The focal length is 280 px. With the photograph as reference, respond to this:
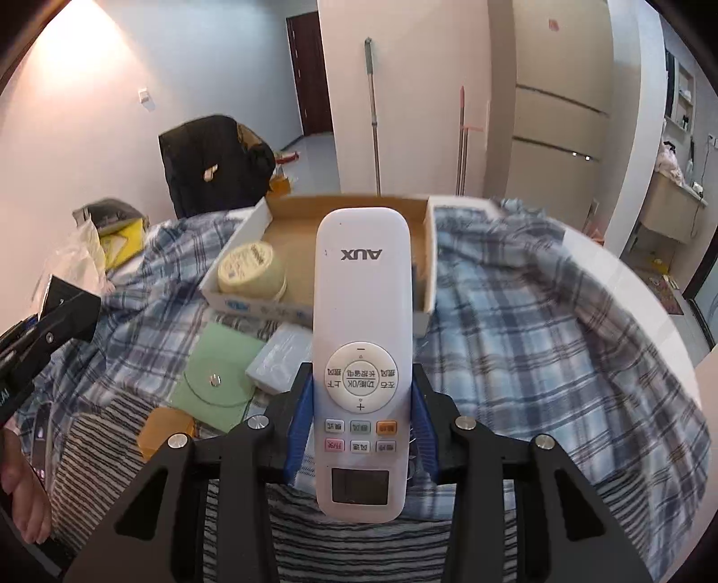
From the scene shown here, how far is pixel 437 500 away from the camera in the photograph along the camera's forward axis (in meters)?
0.15

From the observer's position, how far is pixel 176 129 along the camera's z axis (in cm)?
103.5

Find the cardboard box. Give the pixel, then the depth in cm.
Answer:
(431, 251), 27.4 cm

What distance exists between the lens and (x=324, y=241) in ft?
0.37

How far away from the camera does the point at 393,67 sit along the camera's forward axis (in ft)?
3.67

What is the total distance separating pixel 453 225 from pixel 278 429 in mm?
352

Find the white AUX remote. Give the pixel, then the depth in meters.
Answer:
[361,359], 0.104 meters

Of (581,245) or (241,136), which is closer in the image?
(581,245)

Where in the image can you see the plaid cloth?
(539,350)

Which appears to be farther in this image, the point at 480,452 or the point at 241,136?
the point at 241,136

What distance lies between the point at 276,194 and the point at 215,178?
3.244ft

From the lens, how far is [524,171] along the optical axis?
1.00m

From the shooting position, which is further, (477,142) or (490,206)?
(477,142)

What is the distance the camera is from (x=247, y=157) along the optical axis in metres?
1.25

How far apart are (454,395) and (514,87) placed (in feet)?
4.15

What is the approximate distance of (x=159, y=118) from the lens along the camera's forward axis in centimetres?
130.2

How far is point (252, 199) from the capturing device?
1423 millimetres

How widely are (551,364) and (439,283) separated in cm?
14.9

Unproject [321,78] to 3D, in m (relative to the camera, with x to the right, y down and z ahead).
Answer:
(-0.540, -3.283, 3.107)

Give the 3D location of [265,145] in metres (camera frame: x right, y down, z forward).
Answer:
(-0.501, -0.841, 1.275)
